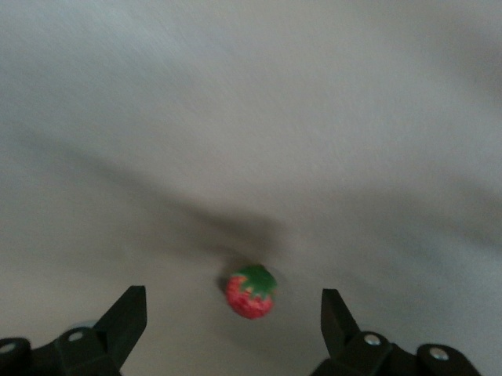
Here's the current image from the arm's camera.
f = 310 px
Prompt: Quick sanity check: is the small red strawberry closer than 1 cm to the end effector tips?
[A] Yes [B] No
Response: [B]

